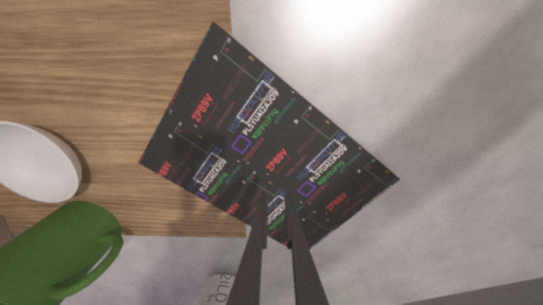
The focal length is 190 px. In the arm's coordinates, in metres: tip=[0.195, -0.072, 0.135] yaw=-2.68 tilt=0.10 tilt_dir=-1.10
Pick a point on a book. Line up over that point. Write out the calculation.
Book: at (260, 145)
Where the gripper would land: (276, 148)
Error right in the picture ≈ -0.016 m
Error up in the picture ≈ 0.004 m
Picture right, in the arm's axes = (cos(yaw), sin(yaw)) = (cos(-2.68), sin(-2.68)) = (-0.895, -0.445)
Picture up, in the arm's axes = (-sin(yaw), cos(yaw)) = (0.445, -0.895)
Move = error right * picture right + error up * picture up = -0.016 * (-0.895, -0.445) + 0.004 * (0.445, -0.895) = (0.016, 0.004) m
New position = tip + move = (0.195, -0.072) + (0.016, 0.004) = (0.211, -0.068) m
Distance to move = sqrt(0.016^2 + 0.004^2) = 0.016 m
Lined up before moving (within 0.02 m)? 0.016 < 0.02, so yes
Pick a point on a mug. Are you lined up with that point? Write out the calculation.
Mug: at (58, 255)
Where the gripper would land: (276, 148)
Error right in the picture ≈ -0.224 m
Error up in the picture ≈ -0.094 m
Picture right, in the arm's axes = (cos(yaw), sin(yaw)) = (cos(-2.68), sin(-2.68)) = (-0.895, -0.445)
Picture up, in the arm's axes = (-sin(yaw), cos(yaw)) = (0.445, -0.895)
Move = error right * picture right + error up * picture up = -0.224 * (-0.895, -0.445) + (-0.094) * (0.445, -0.895) = (0.159, 0.184) m
New position = tip + move = (0.195, -0.072) + (0.159, 0.184) = (0.354, 0.112) m
Distance to move = sqrt(0.159^2 + 0.184^2) = 0.243 m
Lined up (within 0.02 m)? 0.243 >= 0.02, so no
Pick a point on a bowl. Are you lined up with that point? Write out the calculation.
Bowl: at (37, 163)
Where the gripper would land: (276, 148)
Error right in the picture ≈ -0.275 m
Error up in the picture ≈ -0.019 m
Picture right, in the arm's axes = (cos(yaw), sin(yaw)) = (cos(-2.68), sin(-2.68)) = (-0.895, -0.445)
Picture up, in the arm's axes = (-sin(yaw), cos(yaw)) = (0.445, -0.895)
Move = error right * picture right + error up * picture up = -0.275 * (-0.895, -0.445) + (-0.019) * (0.445, -0.895) = (0.238, 0.139) m
New position = tip + move = (0.195, -0.072) + (0.238, 0.139) = (0.433, 0.067) m
Distance to move = sqrt(0.238^2 + 0.139^2) = 0.276 m
Lined up (within 0.02 m)? 0.276 >= 0.02, so no
